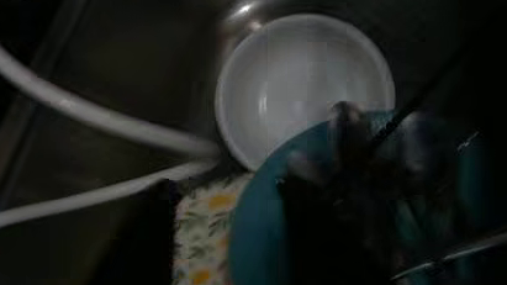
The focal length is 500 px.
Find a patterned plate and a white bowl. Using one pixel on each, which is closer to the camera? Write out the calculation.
Patterned plate: at (206, 262), depth ≈ 40.3 cm
White bowl: at (304, 84), depth ≈ 44.5 cm
Compare the depths: 40.3 < 44.5
Answer: patterned plate
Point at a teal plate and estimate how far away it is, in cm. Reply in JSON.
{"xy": [259, 231], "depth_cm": 38.8}
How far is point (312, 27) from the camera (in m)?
0.437
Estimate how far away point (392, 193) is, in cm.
32.0
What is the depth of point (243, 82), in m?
0.453
